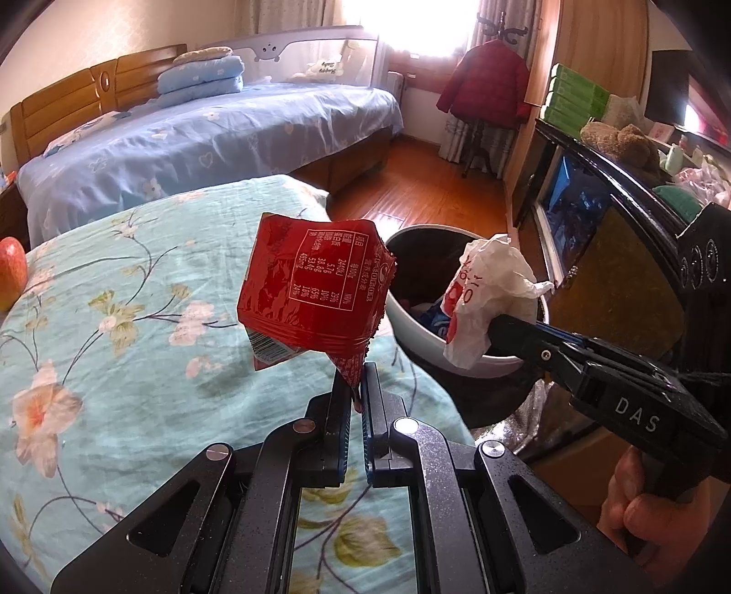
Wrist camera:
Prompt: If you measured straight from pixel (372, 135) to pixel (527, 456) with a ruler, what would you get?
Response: approx. 1.452 m

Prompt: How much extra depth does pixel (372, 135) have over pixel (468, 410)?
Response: approx. 1.032 m

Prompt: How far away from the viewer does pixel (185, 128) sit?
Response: approx. 0.459 m

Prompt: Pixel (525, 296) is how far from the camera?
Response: approx. 0.125 m

